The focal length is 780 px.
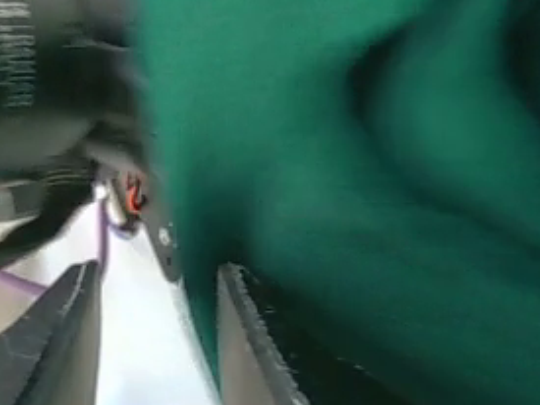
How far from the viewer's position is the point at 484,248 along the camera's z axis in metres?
0.135

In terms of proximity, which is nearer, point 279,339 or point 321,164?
point 279,339

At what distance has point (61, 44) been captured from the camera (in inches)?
5.98

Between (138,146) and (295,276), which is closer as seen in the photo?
(295,276)

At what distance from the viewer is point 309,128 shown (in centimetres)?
13.9

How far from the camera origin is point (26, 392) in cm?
8.0

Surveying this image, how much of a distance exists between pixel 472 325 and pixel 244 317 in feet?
0.140

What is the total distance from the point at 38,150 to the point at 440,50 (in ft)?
0.269

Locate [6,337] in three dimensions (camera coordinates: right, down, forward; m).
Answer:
(-0.035, 0.018, 0.099)

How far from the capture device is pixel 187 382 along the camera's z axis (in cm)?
44.5

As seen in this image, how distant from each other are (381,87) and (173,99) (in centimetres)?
3.6

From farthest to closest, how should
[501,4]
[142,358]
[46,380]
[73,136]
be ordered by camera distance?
[142,358] → [73,136] → [501,4] → [46,380]

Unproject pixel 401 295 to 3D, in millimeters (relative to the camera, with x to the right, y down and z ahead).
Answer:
(22, 16, 135)

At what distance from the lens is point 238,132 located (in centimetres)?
13.8

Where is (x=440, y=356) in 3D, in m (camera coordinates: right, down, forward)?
(0.028, 0.025, 0.133)

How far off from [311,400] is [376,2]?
74 mm

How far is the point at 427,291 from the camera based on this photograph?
0.134 meters

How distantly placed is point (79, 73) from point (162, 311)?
0.318 meters

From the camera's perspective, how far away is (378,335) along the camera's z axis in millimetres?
136

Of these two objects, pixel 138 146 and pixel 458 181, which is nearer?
pixel 458 181

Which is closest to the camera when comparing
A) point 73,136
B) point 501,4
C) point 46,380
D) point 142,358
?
point 46,380

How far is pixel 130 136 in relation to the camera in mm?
176
